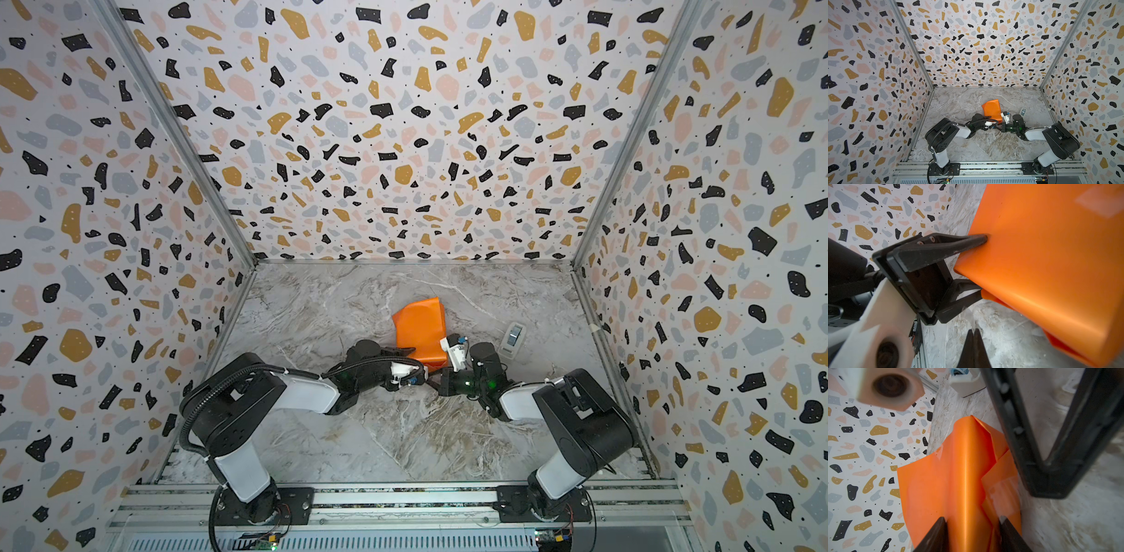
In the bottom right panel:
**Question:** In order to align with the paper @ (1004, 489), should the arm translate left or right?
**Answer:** Going by the photo, right.

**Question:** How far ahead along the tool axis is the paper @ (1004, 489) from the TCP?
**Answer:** Approximately 12 mm.

